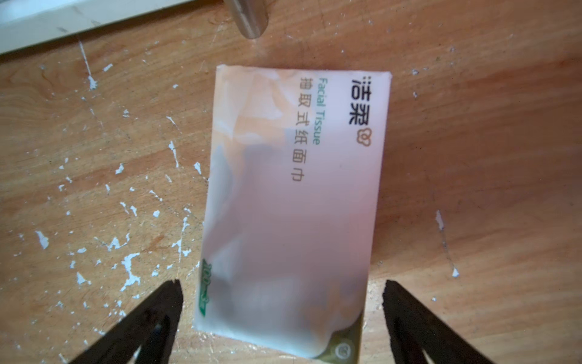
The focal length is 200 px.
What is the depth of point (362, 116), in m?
0.095
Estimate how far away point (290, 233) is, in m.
0.097
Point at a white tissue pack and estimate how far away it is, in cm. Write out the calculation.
Position in the image: (293, 189)
Edge pixels: (206, 201), (375, 219)
Size in pixels = sqrt((375 - 206)^2 + (219 - 201)^2) = 170 px
True size ≈ 8.4 cm
Depth = focal length * true size / size in pixels = 200 * 8.4 / 170 = 9.9 cm
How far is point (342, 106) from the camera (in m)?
0.096
